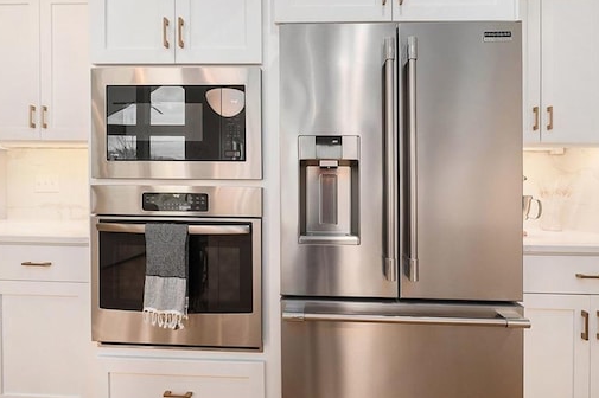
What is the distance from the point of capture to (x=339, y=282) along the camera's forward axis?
4.99 ft

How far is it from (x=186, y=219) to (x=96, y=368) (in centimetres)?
75

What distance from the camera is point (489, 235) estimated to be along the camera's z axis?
4.79 ft

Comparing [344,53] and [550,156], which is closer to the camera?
[344,53]

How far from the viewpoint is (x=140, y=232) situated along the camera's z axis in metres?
1.77

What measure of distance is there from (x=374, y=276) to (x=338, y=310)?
175 mm

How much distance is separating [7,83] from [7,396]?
1544 mm

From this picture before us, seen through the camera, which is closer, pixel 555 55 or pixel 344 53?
pixel 344 53

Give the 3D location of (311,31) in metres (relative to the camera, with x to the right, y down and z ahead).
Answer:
(0.04, -0.60, 1.50)

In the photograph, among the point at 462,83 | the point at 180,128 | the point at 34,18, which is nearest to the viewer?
the point at 462,83

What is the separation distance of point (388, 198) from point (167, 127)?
970mm

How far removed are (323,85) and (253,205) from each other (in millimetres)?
577

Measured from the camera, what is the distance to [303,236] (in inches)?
61.3

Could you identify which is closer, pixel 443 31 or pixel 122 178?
pixel 443 31

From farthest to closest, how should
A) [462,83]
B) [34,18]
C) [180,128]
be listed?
[34,18]
[180,128]
[462,83]

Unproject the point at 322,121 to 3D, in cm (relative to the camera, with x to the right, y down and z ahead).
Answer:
(8, -28, 151)

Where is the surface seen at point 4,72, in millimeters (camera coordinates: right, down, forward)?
(-1528, -654, 2201)

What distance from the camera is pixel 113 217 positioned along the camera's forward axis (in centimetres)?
181

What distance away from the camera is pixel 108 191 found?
1806 millimetres

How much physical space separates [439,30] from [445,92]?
0.73 ft

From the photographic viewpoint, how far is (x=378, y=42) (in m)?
1.48

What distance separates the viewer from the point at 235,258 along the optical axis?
1774 millimetres

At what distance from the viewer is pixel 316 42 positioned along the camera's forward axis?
4.92 feet
